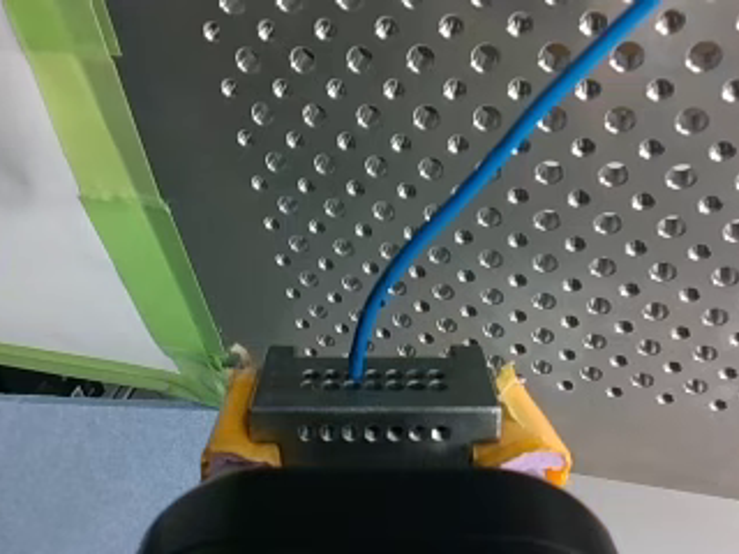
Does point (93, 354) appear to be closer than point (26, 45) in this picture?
No

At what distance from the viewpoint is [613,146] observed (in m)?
0.227

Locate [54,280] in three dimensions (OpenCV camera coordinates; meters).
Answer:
(-0.170, 0.002, 0.374)

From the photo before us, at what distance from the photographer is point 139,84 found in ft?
0.865

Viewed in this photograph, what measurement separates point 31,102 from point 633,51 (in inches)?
9.11

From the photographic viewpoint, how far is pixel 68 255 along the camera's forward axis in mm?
354

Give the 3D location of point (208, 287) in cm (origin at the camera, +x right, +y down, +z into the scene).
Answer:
(-7.8, 0.5, 33.6)

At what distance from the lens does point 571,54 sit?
21.1 cm

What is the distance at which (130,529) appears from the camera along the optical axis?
1.663 feet

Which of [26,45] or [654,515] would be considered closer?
[26,45]

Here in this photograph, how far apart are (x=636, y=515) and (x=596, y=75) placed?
10.25 inches

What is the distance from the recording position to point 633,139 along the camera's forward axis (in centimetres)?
22.3

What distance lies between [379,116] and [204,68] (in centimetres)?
6.5

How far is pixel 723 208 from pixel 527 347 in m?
0.101

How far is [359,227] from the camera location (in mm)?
283

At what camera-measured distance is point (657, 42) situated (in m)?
0.202

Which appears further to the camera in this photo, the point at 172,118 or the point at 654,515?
the point at 654,515

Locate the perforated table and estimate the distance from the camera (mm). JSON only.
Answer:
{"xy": [703, 257], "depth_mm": 248}

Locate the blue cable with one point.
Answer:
[469, 195]
